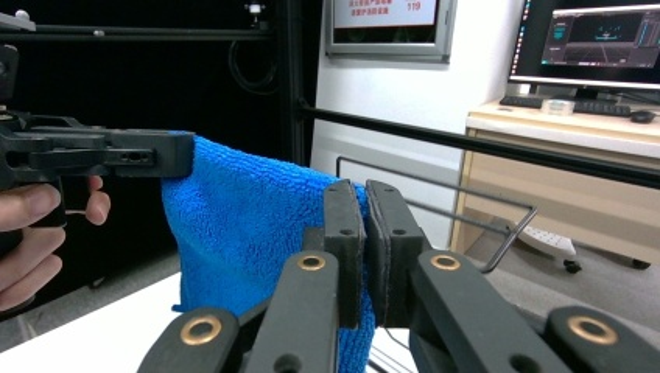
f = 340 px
Query: How far off is the surface at (539, 163) from the surface at (455, 125), in m? No need to be exact. Tell me briefly.
Result: Approximately 0.5 m.
Query: For this image, is the surface at (472, 94) less than 2 m away from the camera? Answer yes or no.
Result: Yes.
Query: What's the depth to the surface at (539, 163), in m? No need to be exact. Tell me briefly.
Result: Roughly 0.9 m.
Query: Please tell me the depth of the surface at (548, 86) as seen from the camera. Use m. No need to be exact. Tell me briefly.
Result: Somewhere near 1.5 m.
